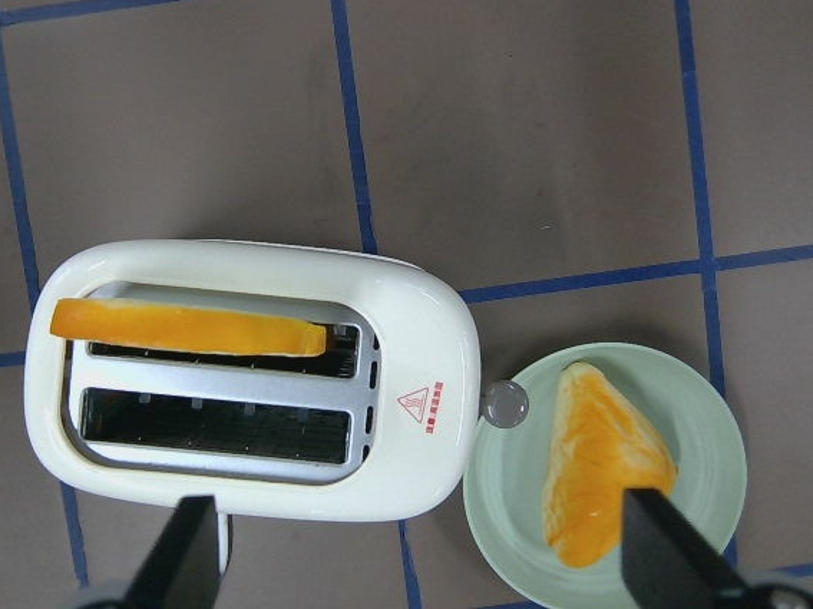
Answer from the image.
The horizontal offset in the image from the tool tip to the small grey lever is 56 mm right.
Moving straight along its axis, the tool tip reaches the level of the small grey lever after 174 mm.
